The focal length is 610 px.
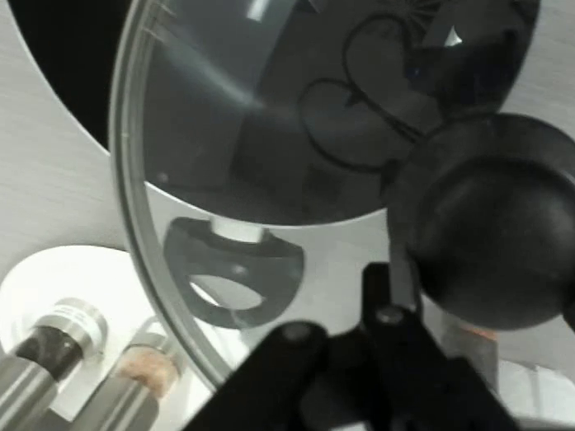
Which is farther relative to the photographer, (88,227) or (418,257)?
(88,227)

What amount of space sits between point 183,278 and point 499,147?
13.7 cm

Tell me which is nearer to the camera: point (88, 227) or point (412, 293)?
point (412, 293)

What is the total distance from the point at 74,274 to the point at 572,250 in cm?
47.2

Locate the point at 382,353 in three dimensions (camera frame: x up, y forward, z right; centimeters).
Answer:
(-2.6, 11.2, 1.8)

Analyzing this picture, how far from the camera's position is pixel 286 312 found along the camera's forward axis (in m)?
0.254

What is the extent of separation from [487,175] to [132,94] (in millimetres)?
127

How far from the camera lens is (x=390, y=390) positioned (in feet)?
0.325

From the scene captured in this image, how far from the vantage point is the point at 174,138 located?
227 millimetres

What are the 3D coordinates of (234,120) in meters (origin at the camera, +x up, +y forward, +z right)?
(0.035, 0.227, -0.019)

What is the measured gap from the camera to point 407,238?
0.518 ft

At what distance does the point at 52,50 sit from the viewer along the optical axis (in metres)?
0.328

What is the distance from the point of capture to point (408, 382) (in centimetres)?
9.8

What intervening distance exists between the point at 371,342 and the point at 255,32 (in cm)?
13.4

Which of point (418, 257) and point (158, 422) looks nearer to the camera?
point (418, 257)

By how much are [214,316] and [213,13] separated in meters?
0.113

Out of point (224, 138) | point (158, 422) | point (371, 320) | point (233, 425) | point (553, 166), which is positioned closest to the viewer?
point (233, 425)

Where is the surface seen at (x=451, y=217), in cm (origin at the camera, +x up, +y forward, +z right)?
(-0.1, 14.8, 4.1)

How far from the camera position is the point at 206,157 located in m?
0.232

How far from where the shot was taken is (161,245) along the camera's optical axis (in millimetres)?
237

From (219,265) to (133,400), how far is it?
271 mm

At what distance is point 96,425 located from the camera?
0.454 meters

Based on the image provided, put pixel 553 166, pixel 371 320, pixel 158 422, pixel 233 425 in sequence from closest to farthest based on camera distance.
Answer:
1. pixel 233 425
2. pixel 371 320
3. pixel 553 166
4. pixel 158 422
